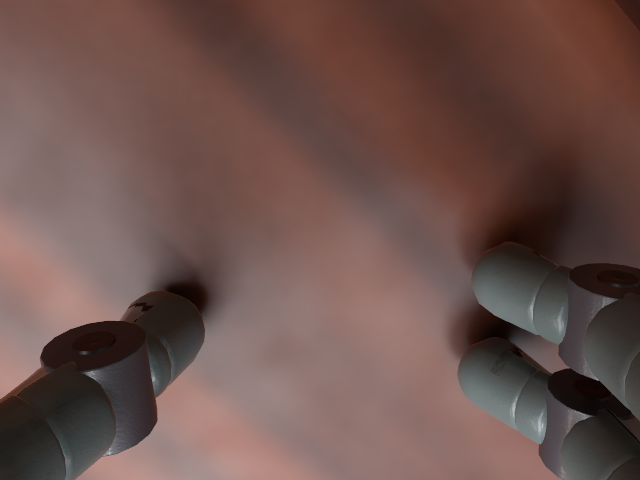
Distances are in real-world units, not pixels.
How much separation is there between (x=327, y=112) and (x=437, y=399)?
7.5cm

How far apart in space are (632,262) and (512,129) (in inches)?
1.65

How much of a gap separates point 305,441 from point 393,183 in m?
0.072

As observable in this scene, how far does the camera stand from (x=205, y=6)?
11.1cm

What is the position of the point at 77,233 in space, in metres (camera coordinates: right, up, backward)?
(-0.055, 0.001, -0.128)

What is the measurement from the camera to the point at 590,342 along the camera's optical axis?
3.65 inches

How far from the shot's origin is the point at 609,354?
0.288 feet

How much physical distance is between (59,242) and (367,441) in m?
0.090

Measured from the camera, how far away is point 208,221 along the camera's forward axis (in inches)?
4.97

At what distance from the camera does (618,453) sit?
0.092 meters

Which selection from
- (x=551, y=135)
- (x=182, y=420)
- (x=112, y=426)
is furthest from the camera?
(x=182, y=420)

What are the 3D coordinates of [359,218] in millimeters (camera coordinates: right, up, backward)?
(9, 5, -125)

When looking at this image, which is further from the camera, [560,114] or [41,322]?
[41,322]

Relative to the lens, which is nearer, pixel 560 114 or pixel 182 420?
pixel 560 114

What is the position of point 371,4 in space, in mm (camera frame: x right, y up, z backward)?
(10, 46, -110)

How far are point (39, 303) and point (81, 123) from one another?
4.6 cm

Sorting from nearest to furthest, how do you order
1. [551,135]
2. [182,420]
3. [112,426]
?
[112,426] < [551,135] < [182,420]

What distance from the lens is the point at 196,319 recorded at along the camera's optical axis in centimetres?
12.3

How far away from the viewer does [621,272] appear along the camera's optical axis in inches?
3.95

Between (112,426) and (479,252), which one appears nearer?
(112,426)

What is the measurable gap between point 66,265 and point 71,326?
0.016 meters

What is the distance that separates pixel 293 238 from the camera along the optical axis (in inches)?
5.00

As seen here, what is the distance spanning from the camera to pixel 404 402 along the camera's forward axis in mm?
141
